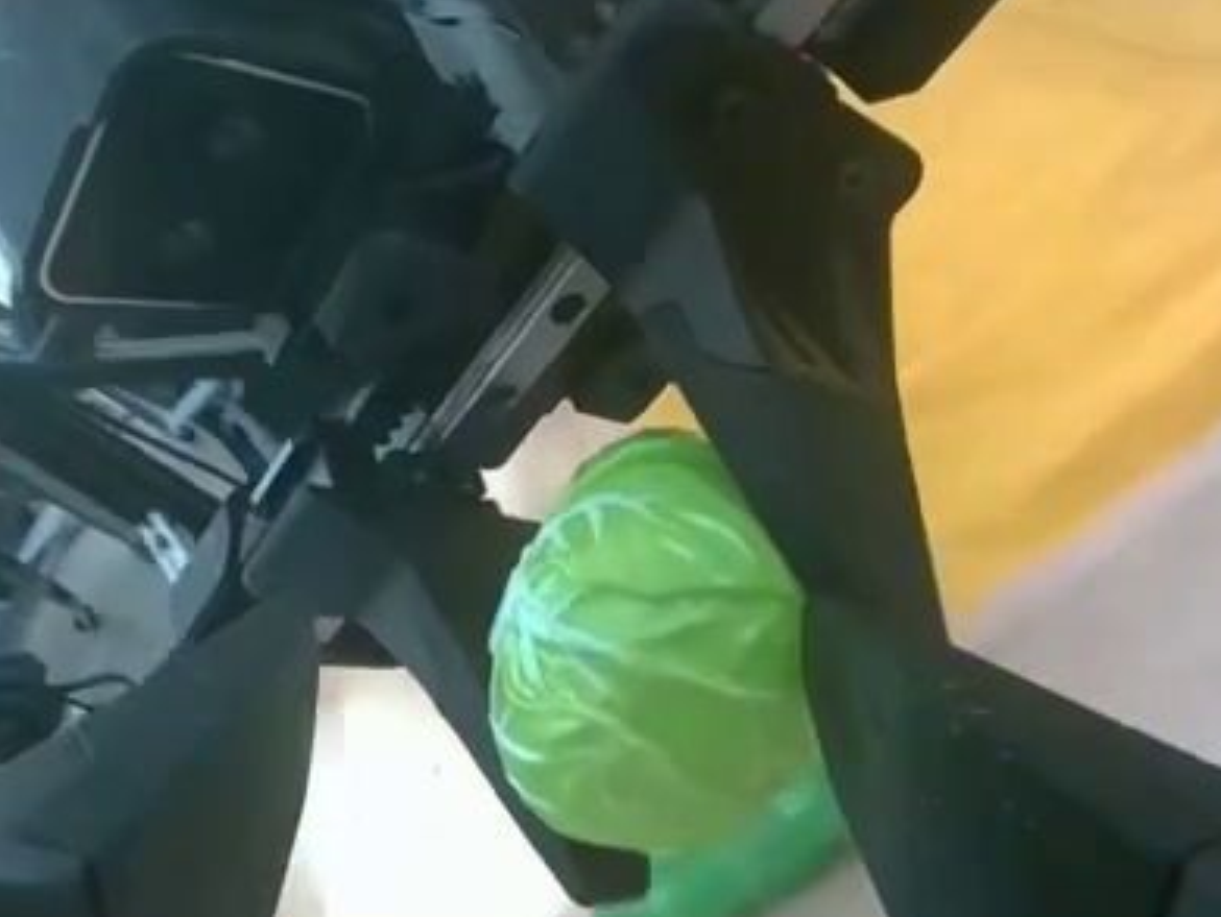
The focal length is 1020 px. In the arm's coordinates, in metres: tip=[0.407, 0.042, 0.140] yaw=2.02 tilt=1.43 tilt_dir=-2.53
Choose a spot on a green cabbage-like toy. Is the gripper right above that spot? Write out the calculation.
Green cabbage-like toy: pixel (643, 643)
Spot straight below the gripper: (662, 695)
Error right in the picture: about 0.002 m
Error up in the picture: about 0.004 m
Picture right, in the arm's axes = (cos(yaw), sin(yaw)) = (cos(2.02), sin(2.02)) = (-0.434, 0.901)
Picture up, in the arm's axes = (-sin(yaw), cos(yaw)) = (-0.901, -0.434)
Move = error right * picture right + error up * picture up = 0.002 * (-0.434, 0.901) + 0.004 * (-0.901, -0.434) = (-0.004, 0.000) m
Target = tip + move = (0.407, 0.042) + (-0.004, 0.000) = (0.403, 0.042) m
Length of the move = sqrt((-0.004)^2 + 0.000^2) = 0.004 m
Lined up (within 0.02 m)? 0.004 < 0.02, so yes
